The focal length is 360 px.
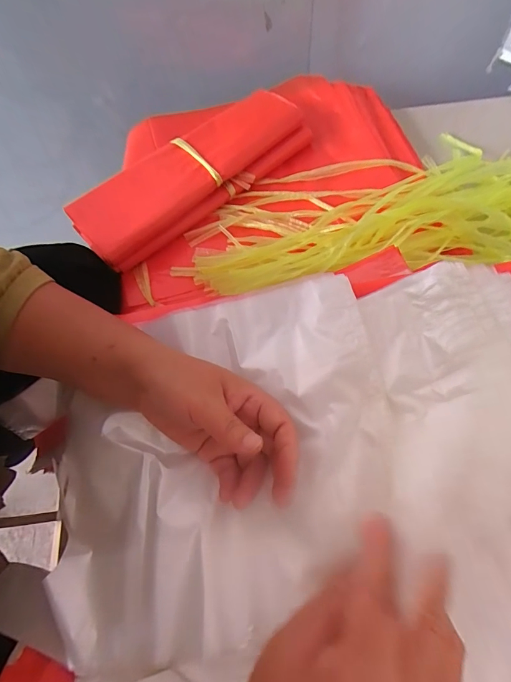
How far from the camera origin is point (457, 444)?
0.273 metres

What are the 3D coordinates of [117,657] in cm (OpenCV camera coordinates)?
(-9.5, 21.7, 25.0)

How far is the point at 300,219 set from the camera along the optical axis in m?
0.509

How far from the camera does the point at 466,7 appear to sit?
0.704m

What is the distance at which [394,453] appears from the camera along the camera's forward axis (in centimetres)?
28.7

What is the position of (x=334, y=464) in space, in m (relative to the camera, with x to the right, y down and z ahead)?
(0.063, 0.098, 0.290)

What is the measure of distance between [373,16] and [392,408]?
2.554 ft

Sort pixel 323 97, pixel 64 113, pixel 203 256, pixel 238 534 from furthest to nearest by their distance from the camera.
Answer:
pixel 64 113
pixel 323 97
pixel 203 256
pixel 238 534

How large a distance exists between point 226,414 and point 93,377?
0.460 ft

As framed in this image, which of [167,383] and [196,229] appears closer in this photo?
[167,383]

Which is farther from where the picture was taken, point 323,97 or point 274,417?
point 323,97

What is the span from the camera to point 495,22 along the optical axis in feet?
2.373

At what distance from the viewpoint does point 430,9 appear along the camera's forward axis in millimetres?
707

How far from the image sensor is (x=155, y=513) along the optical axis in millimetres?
293

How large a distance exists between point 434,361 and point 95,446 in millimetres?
307

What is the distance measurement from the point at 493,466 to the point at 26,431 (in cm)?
47.0

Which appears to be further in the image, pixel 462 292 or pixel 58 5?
pixel 58 5

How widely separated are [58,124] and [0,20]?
1.326ft

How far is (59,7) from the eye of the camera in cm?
64.2

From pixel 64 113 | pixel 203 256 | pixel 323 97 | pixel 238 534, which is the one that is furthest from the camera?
pixel 64 113

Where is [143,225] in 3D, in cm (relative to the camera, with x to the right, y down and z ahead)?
(-15.3, -15.7, 49.8)

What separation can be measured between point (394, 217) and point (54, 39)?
2.631ft

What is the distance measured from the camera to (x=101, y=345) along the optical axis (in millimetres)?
310
